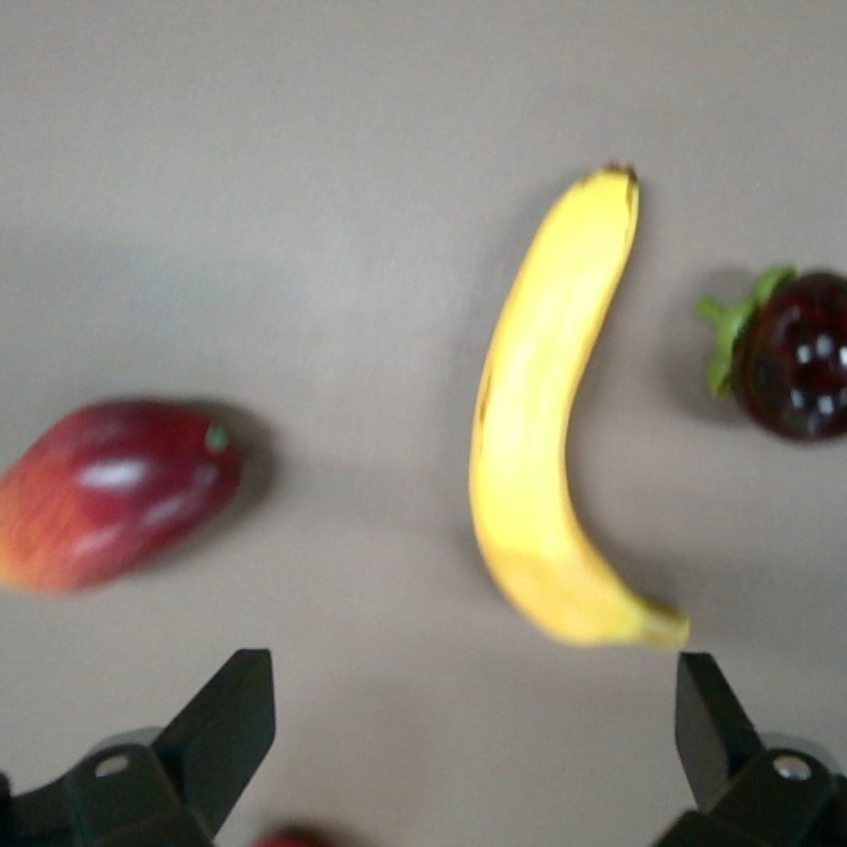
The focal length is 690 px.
| the dark fruit @ (812, 353) axial distance ahead of gripper | 71 millimeters. |
| claw alignment to the dark fruit @ (812, 353) | Right 109 millimeters; up 82 millimeters. |
